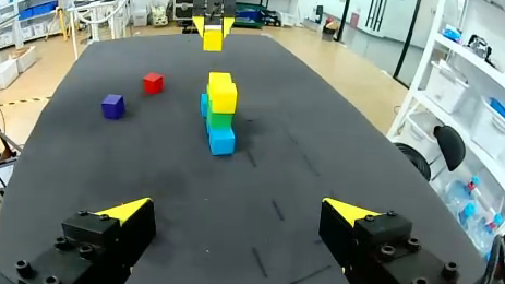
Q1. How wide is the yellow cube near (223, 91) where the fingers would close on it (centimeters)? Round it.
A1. 3 cm

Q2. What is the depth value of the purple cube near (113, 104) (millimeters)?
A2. 337 mm

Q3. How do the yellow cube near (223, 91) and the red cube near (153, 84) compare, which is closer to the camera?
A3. The yellow cube

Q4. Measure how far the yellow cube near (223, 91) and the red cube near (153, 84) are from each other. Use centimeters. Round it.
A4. 20 cm

